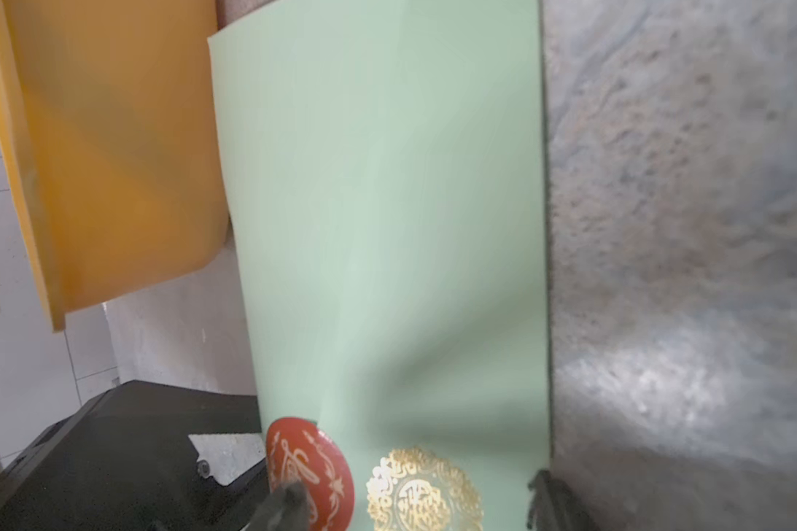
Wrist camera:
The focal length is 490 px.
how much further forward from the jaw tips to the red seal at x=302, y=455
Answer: 36 mm
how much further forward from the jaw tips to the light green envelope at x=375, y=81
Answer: 47 mm
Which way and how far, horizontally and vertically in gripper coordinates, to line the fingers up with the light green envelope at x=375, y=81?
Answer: 10 mm left, then 65 mm up
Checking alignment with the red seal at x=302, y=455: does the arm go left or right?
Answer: left
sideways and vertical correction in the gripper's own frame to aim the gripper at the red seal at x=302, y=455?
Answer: 33 mm left, then 32 mm down
